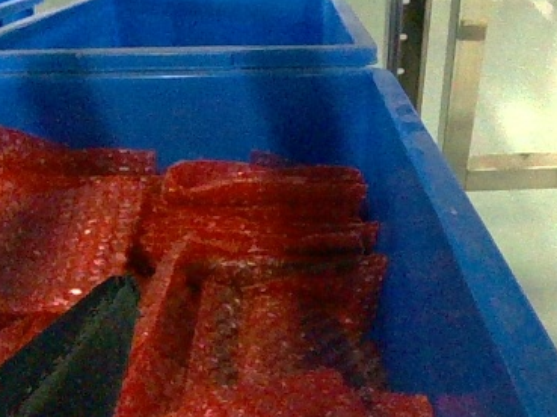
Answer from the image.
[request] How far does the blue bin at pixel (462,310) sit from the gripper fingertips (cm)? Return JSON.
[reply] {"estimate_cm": 12.0}
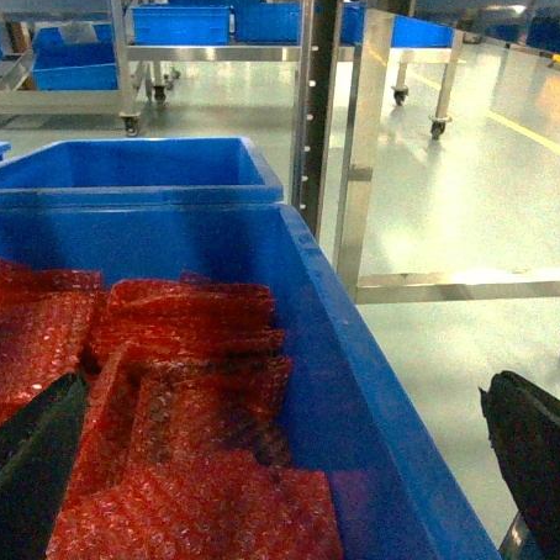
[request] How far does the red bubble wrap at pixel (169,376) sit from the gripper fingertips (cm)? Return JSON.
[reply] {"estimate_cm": 27.8}
